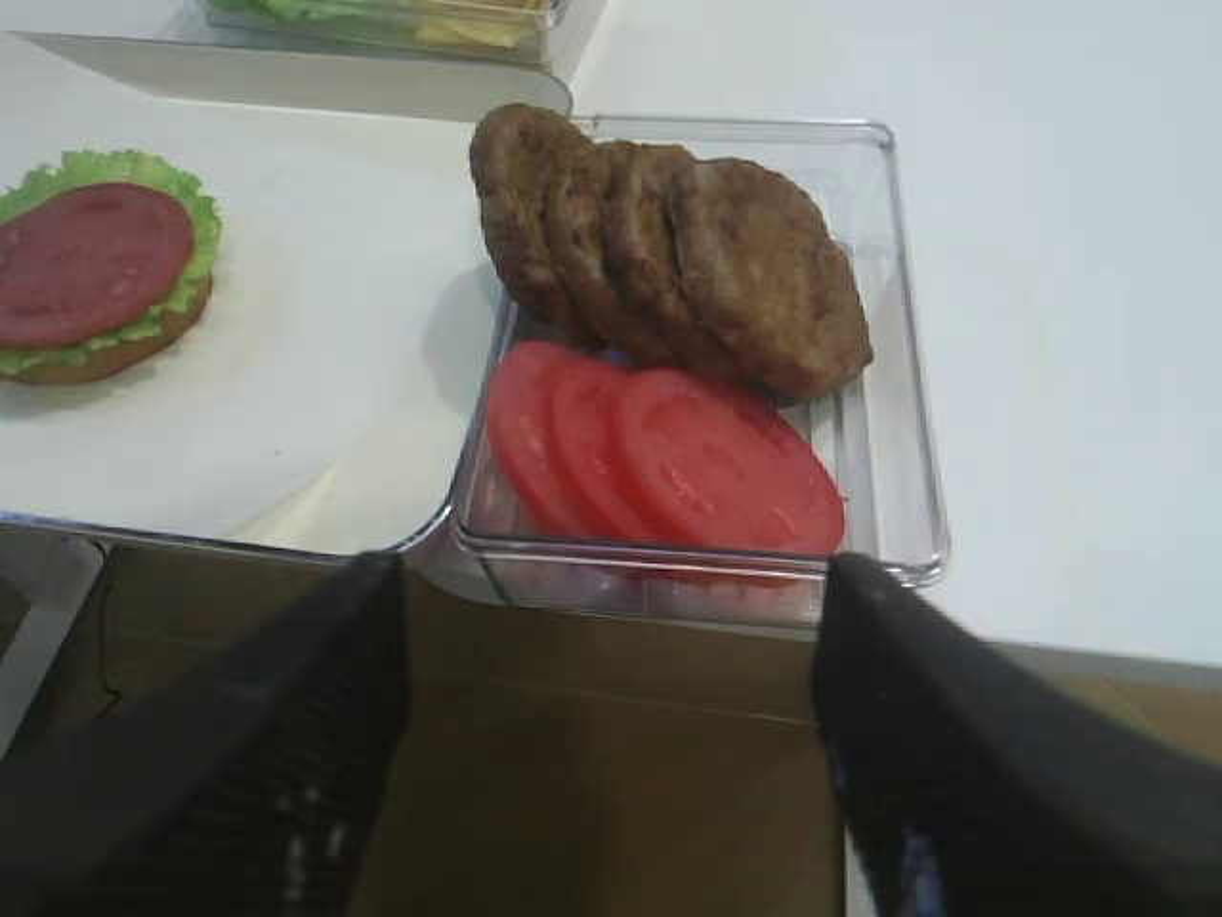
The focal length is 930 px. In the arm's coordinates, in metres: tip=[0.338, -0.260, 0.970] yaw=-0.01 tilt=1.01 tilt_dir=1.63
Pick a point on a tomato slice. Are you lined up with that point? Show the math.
Tomato slice: at (722, 476)
Going straight down, the gripper lands at: (666, 868)
Offset right in the image ~ 0.021 m
Offset up in the image ~ 0.101 m
Image right, in the arm's axes = (cos(yaw), sin(yaw)) = (cos(-0.01), sin(-0.01)) = (1.000, -0.010)
Image up, in the arm's axes = (-sin(yaw), cos(yaw)) = (0.010, 1.000)
Move = offset right * image right + offset up * image up = 0.021 * (1.000, -0.010) + 0.101 * (0.010, 1.000) = (0.022, 0.101) m
New position = tip + move = (0.338, -0.260) + (0.022, 0.101) = (0.360, -0.159) m
Distance to move = sqrt(0.022**2 + 0.101**2) = 0.103 m
Lined up (within 0.02 m)? 0.103 >= 0.02, so no
